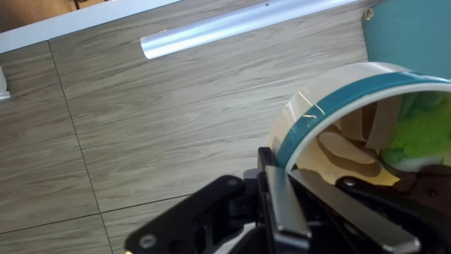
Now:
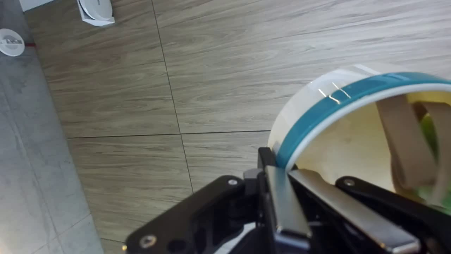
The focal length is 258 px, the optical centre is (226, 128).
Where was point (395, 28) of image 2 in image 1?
[292, 87]
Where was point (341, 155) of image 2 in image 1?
hidden
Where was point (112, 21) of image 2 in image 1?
[7, 96]
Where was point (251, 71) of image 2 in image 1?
[174, 135]
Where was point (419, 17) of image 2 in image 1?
[307, 78]
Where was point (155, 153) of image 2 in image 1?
[69, 243]
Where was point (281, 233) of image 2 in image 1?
on the gripper
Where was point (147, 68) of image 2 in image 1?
[54, 143]
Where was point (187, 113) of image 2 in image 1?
[107, 188]
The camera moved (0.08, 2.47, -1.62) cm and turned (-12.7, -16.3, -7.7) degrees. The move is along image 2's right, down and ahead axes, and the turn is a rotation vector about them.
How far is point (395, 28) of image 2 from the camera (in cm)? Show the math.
Match in image 1: (292, 87)
Lens distortion: small
With the camera's turn undone = (292, 87) rotated by (12.7, 16.3, 7.7) degrees = (397, 32)
Parallax in y = 32 - 28 = 4 px, too small to triangulate
Depth ~ 117.1 cm
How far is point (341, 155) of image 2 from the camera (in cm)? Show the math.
Match in image 1: hidden, so can't triangulate
Depth ~ 19.7 cm
